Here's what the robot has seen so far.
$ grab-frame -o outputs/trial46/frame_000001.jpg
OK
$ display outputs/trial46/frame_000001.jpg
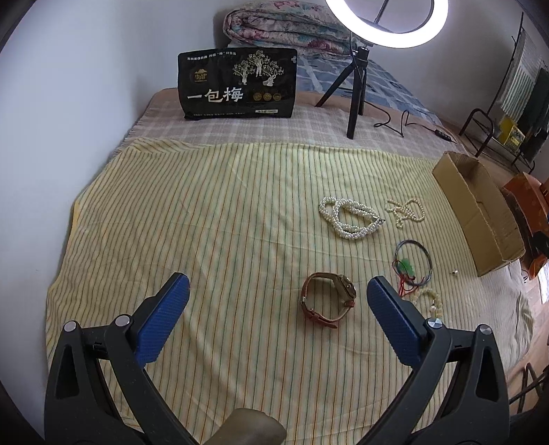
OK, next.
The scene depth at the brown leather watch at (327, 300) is 22 cm.
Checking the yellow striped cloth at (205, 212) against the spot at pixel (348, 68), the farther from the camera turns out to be the spot at pixel (348, 68).
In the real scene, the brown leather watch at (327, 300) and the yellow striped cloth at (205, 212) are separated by 18 cm, point to point.
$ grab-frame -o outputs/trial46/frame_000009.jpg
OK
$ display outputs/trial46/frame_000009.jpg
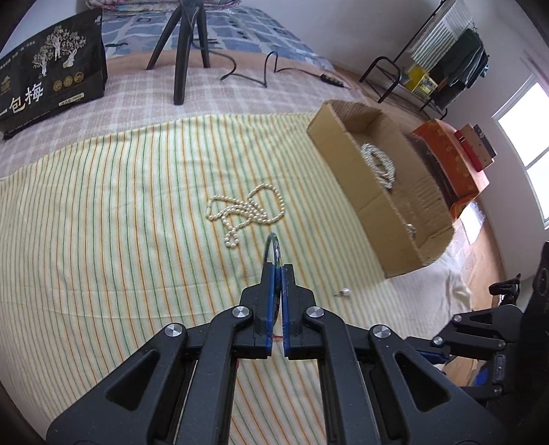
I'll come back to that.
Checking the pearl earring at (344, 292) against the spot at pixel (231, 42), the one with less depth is the pearl earring at (344, 292).
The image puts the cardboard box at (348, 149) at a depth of 24 cm.
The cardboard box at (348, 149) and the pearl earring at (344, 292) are 17 cm apart.
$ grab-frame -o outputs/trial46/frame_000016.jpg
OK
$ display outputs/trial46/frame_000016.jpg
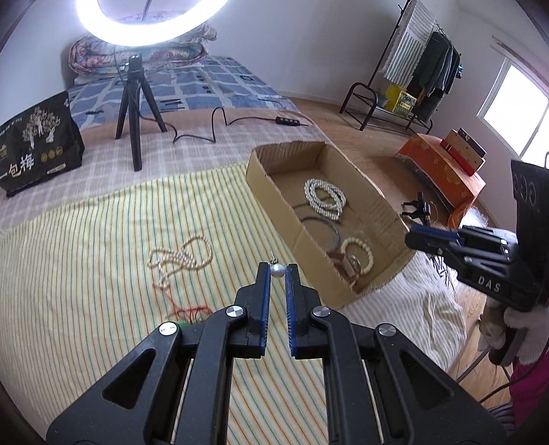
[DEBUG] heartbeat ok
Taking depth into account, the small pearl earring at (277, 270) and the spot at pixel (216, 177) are 24 cm apart.
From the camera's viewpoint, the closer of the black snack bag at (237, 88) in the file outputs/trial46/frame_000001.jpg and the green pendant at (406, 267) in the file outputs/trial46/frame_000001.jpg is the green pendant.
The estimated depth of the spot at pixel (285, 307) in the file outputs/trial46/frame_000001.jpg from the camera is 21 cm.
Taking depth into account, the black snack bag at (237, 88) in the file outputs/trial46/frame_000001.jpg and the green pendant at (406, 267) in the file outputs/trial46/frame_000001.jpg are 42 cm apart.
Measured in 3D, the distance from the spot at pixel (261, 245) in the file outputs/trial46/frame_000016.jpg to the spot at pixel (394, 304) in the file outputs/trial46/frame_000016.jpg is 22 cm.
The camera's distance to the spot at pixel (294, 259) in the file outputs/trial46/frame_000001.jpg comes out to 24 cm.
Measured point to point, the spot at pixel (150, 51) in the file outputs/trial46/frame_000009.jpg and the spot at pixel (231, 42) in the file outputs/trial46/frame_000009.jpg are 26 cm apart.
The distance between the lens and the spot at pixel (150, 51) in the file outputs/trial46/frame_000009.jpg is 28 cm.
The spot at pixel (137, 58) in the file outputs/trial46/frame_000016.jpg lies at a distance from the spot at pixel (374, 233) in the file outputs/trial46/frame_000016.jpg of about 50 cm.
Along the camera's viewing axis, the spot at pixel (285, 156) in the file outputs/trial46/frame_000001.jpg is 34 cm out.
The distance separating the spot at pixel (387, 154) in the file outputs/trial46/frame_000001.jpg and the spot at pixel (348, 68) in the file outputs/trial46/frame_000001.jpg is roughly 20 cm.
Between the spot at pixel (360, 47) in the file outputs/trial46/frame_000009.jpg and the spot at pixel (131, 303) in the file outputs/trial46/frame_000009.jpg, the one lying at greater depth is the spot at pixel (360, 47) in the file outputs/trial46/frame_000009.jpg.
